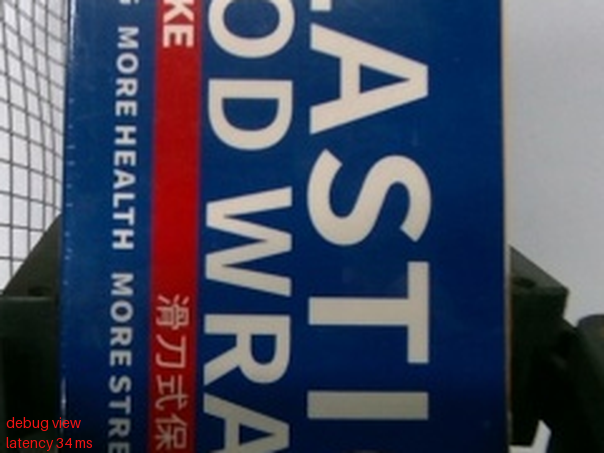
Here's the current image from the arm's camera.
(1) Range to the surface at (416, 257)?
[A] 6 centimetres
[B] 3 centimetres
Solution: A
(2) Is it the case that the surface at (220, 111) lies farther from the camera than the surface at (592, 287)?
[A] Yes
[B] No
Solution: B
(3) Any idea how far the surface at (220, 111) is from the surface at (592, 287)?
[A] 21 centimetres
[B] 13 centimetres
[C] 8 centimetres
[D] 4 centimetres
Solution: A
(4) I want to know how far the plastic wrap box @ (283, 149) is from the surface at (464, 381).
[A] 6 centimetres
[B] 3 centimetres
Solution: B
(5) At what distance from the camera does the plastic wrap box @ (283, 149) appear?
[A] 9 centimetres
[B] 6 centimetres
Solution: B
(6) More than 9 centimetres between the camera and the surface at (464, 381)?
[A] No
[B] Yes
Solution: A
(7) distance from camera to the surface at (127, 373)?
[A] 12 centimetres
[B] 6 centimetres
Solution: B
